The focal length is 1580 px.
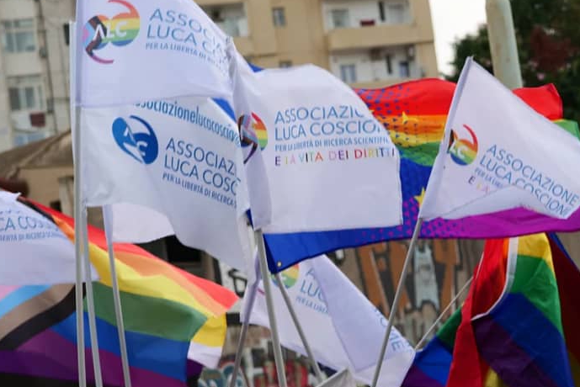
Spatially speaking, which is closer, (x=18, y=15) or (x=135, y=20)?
(x=135, y=20)

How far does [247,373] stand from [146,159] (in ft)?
59.2

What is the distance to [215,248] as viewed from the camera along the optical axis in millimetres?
7432

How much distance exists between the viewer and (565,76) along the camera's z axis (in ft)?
155

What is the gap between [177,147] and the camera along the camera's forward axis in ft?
24.9

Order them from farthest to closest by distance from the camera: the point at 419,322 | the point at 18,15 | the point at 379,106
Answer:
the point at 18,15
the point at 419,322
the point at 379,106

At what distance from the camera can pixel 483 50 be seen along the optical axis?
50.8 metres

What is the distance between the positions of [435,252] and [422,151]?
14744mm

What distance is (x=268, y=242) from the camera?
25.9 feet

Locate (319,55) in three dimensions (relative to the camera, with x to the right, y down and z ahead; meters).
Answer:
(1.23, -5.70, 65.77)

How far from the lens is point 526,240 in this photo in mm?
8436

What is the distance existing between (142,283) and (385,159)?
2.53 m

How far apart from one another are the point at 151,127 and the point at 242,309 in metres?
1.90

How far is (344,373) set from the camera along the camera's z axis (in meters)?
7.55

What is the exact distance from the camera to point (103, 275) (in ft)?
32.2

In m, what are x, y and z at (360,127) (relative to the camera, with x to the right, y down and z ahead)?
(0.34, -0.32, 7.68)

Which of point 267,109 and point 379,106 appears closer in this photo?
point 267,109

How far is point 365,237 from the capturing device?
27.0 feet

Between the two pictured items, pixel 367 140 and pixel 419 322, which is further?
pixel 419 322

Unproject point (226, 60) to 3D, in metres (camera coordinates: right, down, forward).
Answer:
(-0.30, -0.63, 7.56)

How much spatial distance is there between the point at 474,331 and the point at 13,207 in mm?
2517

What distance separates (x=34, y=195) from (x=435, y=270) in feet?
47.9

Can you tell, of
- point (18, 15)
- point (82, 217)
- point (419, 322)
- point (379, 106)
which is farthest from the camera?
point (18, 15)
